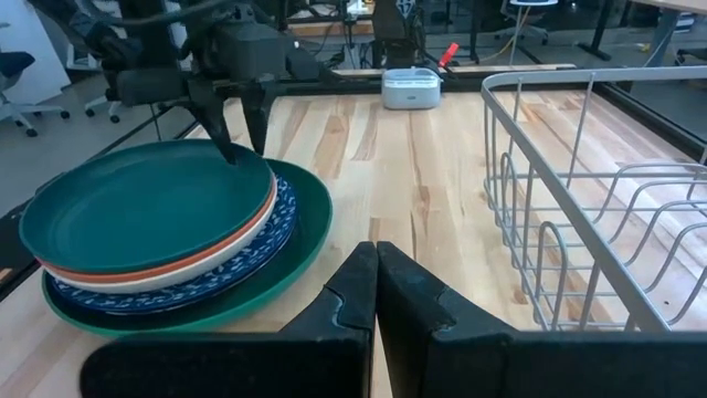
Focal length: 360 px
If we only count the gripper's forward direction, how far is the dark green top plate at (144, 205) from the fingertips (millimeters)?
Answer: 210
How far apart sideways are the gripper tips and the dark green top plate at (144, 205), and in what direction (millimeters)? Use signs: + is right.
Answer: -204
